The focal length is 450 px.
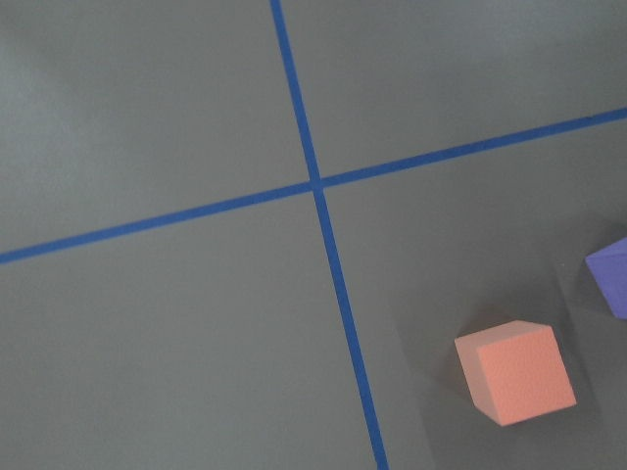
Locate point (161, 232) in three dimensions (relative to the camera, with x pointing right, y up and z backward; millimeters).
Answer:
(-143, 4, -428)

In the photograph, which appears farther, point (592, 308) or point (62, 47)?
point (62, 47)

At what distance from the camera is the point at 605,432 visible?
40.0 cm

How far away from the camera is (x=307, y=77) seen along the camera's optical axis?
44.0cm

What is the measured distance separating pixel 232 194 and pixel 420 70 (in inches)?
8.52

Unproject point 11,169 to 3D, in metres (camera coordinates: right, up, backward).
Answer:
(-0.292, 0.065, -0.438)

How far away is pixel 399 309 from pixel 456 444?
0.417 ft

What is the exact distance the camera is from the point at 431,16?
1.457 ft

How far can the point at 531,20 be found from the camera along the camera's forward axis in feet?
1.448

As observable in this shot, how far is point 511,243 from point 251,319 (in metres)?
0.250

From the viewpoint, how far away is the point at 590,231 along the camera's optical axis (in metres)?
0.418

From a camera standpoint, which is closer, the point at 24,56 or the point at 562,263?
the point at 562,263

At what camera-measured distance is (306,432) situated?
406 mm

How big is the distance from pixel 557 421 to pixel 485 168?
0.774 ft

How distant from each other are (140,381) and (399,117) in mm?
344

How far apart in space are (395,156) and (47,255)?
1.121ft

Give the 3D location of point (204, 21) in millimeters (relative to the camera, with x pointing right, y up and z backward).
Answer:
(-108, 213, -448)

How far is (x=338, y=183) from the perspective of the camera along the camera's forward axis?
42.9 centimetres

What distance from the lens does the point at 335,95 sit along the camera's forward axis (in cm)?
43.8

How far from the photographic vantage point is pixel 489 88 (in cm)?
43.5
